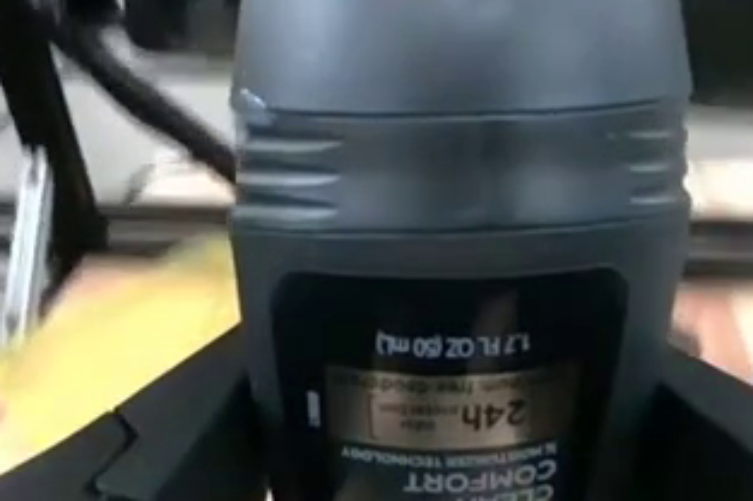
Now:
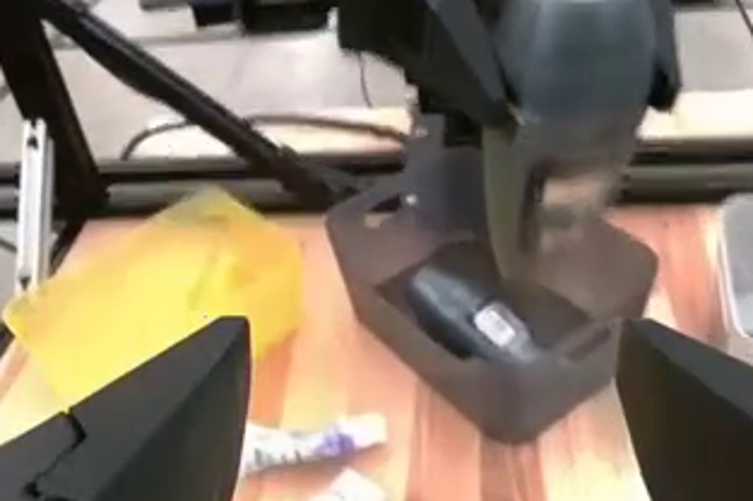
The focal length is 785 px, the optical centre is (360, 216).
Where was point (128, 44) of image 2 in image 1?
[134, 79]
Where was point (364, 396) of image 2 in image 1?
hidden
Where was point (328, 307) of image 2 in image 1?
hidden
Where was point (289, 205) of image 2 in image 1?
hidden
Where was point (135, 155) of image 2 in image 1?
[139, 195]
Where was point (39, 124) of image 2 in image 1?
[41, 156]
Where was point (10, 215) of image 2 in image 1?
[4, 250]
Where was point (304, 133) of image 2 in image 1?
hidden
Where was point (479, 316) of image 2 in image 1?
hidden
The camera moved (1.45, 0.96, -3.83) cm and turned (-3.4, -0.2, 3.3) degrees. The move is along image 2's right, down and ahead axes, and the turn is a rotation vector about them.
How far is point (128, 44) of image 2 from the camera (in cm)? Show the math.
In image 1: (134, 79)
Lens distortion: small
With the camera's turn undone = (134, 79) rotated by (3.4, 0.2, -3.3) degrees = (125, 44)
Disparity in x = 125 - 128 = -3 px, too small to triangulate
Depth by eye ≈ 62.4 cm
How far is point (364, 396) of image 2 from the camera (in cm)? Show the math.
In image 1: hidden, so can't triangulate
Depth by eye ≈ 52.3 cm
